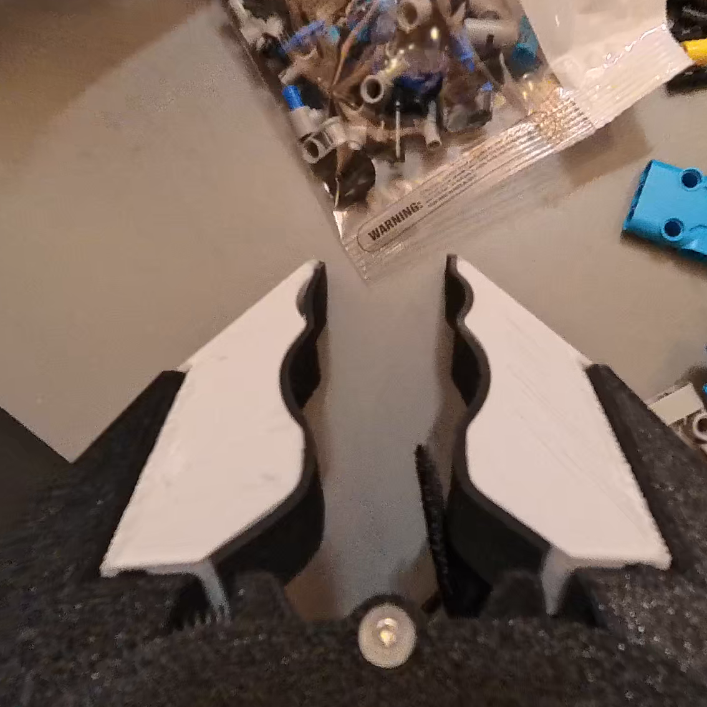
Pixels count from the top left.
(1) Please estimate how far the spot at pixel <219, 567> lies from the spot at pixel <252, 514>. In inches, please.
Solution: 0.3 inches.
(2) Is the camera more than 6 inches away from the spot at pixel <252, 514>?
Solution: No.
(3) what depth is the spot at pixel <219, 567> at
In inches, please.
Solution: 2.6 inches.
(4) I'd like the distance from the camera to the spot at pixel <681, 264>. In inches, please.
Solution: 5.6 inches.
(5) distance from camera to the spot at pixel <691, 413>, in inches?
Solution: 5.3 inches.
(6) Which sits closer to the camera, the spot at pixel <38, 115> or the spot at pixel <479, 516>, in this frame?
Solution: The spot at pixel <479, 516>.
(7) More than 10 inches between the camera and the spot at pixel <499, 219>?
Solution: No.
